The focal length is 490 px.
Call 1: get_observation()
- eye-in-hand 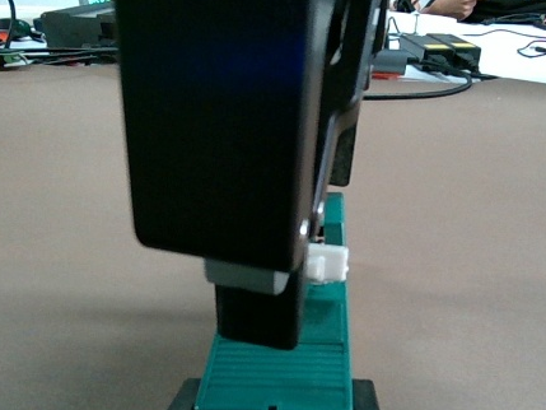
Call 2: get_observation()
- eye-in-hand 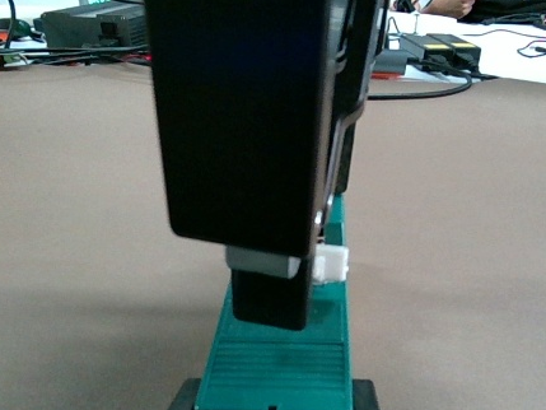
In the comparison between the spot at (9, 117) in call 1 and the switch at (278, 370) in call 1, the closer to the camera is the switch at (278, 370) in call 1.
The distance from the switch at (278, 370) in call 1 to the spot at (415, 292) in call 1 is 102 millimeters.
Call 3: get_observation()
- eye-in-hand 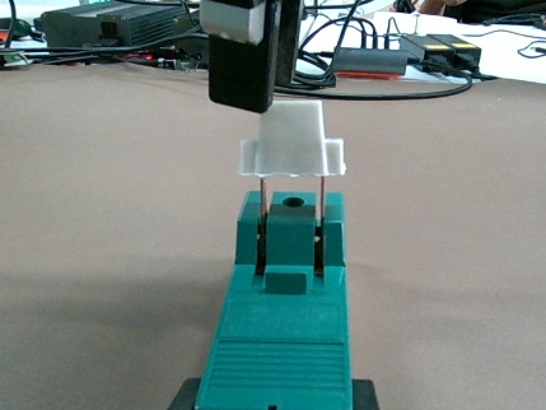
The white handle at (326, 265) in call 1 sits 151 millimeters from the camera.
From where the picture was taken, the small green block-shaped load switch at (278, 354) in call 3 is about 145 millimeters away.
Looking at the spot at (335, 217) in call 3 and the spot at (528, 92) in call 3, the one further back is the spot at (528, 92) in call 3.
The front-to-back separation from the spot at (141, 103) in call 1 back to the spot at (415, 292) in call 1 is 136 millimeters.
